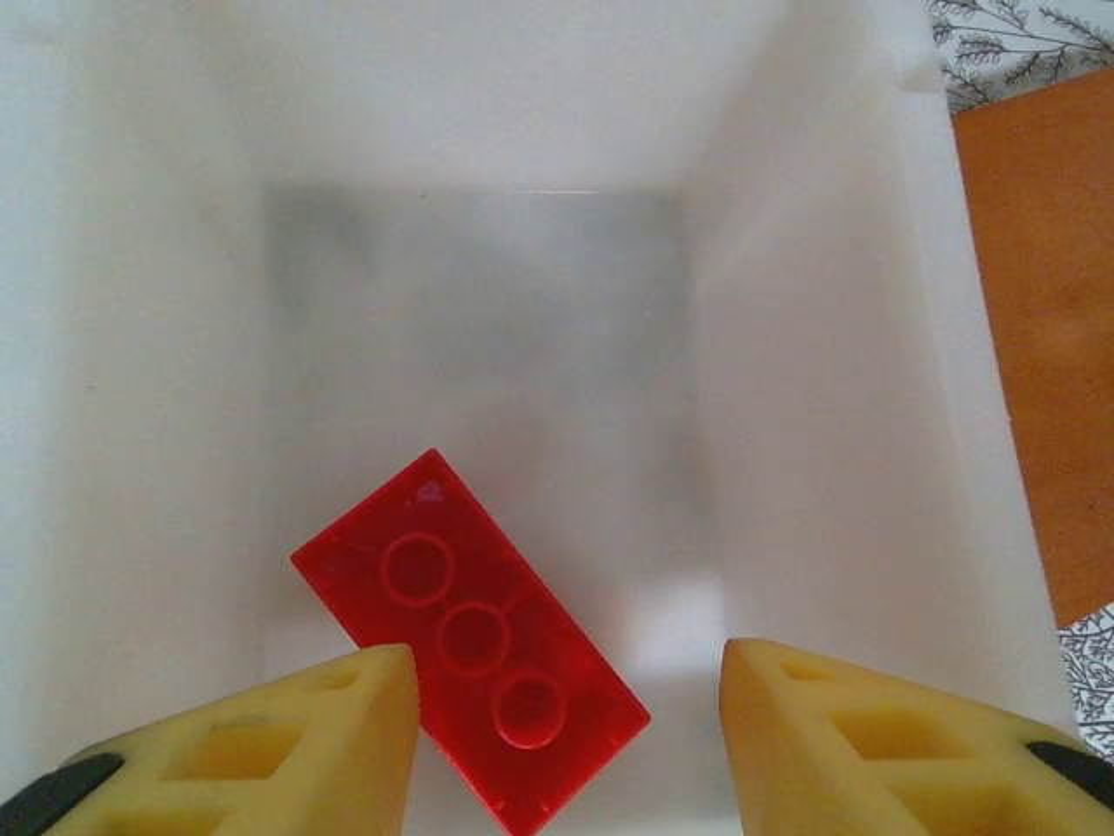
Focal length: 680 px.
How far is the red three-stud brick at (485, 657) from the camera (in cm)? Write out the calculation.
Real size ≈ 6.4 cm
Endpoints: (360, 501), (586, 783)
Size in pixels = √((586 − 360)² + (783 − 501)²) = 361 px
Depth = focal length × real size / size in pixels = 680 × 6.4 / 361 = 12.1 cm
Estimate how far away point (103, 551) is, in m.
0.074
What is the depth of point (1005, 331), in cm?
16.0
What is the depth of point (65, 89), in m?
0.076
